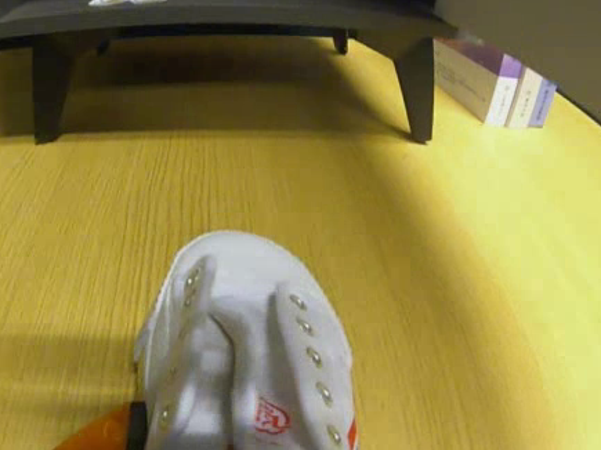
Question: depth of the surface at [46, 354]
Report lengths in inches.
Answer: The surface at [46, 354] has a depth from the camera of 7.3in.

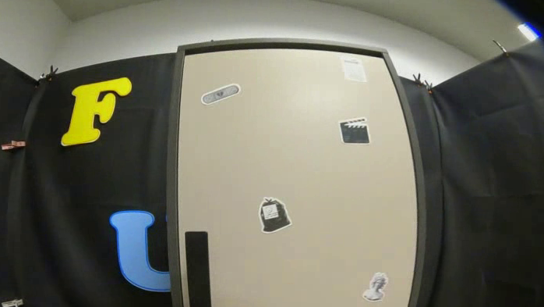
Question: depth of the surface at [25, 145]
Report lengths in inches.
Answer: The surface at [25, 145] has a depth from the camera of 25.3in.

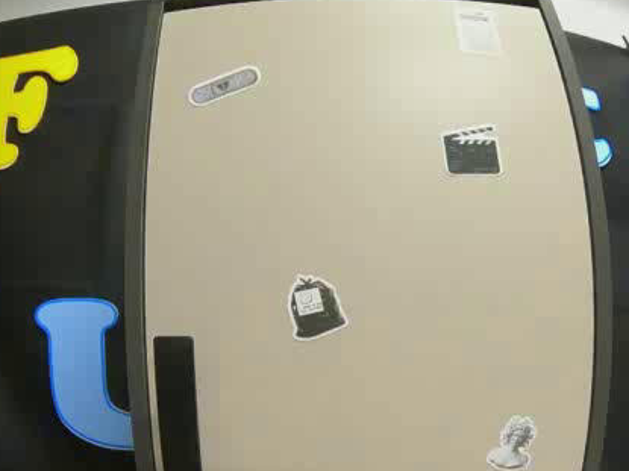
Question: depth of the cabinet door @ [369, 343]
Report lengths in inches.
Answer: The cabinet door @ [369, 343] has a depth from the camera of 13.7in.

